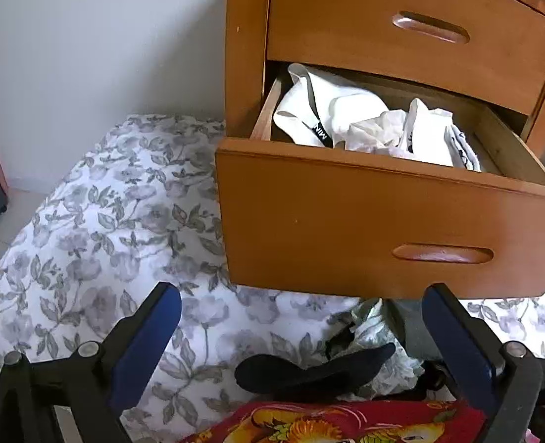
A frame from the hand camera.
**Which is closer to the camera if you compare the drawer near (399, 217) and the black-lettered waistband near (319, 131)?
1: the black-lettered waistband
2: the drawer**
2

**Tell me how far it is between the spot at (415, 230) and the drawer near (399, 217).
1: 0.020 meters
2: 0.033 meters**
1

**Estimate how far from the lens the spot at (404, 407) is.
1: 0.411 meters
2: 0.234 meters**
2

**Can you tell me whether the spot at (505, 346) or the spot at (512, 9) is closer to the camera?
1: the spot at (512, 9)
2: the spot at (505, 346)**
2

